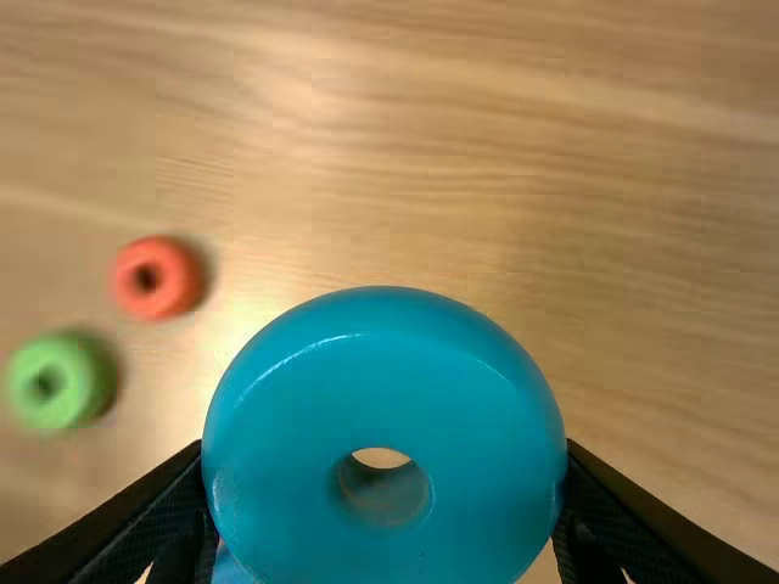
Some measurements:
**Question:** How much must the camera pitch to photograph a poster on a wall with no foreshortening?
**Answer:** 84°

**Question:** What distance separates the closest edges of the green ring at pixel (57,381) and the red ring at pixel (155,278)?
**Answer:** 1.3 in

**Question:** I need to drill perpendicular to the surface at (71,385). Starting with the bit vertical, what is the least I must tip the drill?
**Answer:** 1°

